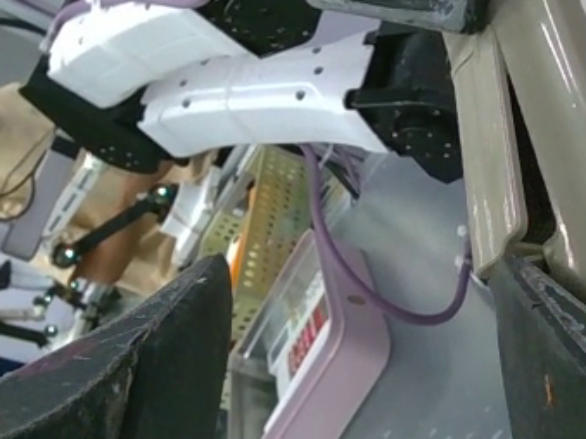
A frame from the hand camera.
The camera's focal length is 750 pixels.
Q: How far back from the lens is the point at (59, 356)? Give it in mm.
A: That's 100 mm.
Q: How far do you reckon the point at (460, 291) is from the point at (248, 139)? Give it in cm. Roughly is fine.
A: My estimate is 19 cm.
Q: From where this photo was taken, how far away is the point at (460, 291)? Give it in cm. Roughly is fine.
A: Close to 53 cm.
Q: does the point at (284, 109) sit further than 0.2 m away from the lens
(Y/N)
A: Y
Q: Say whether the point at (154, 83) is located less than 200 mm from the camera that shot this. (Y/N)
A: N
